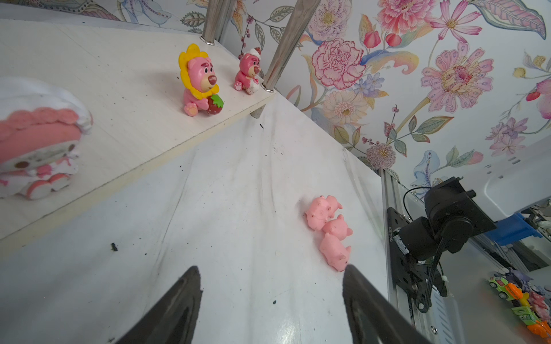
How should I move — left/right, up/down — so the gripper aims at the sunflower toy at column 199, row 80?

You'd go 76 mm left and 72 mm up.

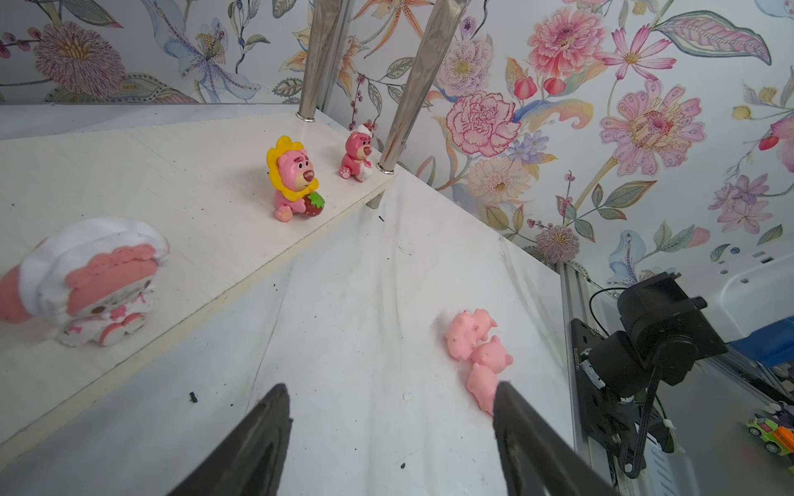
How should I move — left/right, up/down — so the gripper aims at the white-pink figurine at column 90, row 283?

You'd go 124 mm left and 21 mm up.

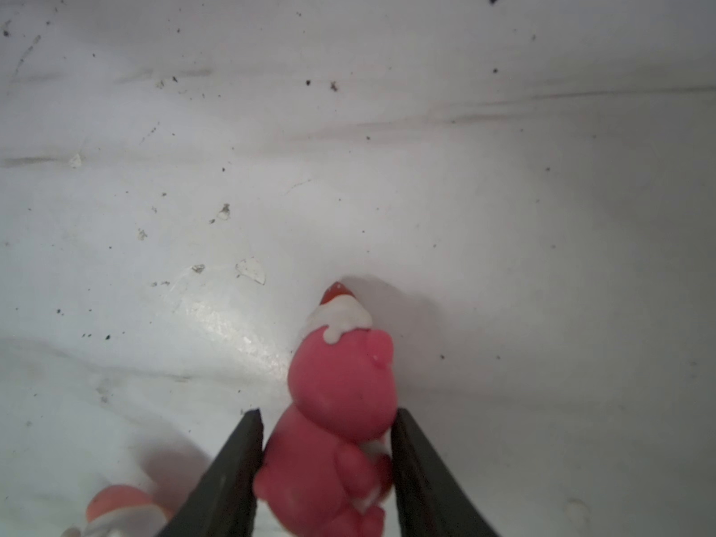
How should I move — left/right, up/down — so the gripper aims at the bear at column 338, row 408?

You'd go 5 mm right and 17 mm up.

